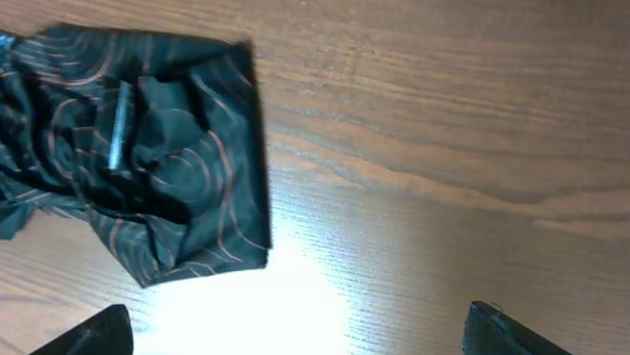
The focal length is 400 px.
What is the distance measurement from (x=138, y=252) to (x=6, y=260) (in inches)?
6.12

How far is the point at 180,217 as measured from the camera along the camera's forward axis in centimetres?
35.5

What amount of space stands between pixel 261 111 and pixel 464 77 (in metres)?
0.164

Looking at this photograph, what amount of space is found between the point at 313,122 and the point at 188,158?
0.366 ft

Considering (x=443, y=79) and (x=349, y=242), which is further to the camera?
(x=349, y=242)

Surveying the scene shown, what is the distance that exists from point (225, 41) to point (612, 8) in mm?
293

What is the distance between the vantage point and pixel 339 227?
34.9 centimetres

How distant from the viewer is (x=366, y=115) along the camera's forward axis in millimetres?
332

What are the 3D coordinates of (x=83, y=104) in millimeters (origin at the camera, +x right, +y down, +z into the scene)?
(-206, -65, 345)

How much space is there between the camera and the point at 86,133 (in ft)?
1.127

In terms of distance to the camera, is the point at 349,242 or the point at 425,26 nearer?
the point at 425,26

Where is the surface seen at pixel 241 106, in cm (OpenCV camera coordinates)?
(-6.2, -5.9, 33.5)

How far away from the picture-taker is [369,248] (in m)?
0.350

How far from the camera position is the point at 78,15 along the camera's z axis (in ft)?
1.116

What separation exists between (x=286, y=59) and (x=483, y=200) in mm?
199

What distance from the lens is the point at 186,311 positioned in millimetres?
377

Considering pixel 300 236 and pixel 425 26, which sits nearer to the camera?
pixel 425 26

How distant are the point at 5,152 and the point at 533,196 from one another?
1.491 ft

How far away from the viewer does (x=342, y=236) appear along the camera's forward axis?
35.0 cm

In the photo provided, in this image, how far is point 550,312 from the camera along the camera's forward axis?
0.344 meters

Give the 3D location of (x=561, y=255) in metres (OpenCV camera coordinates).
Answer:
(0.203, 0.065, 0.335)
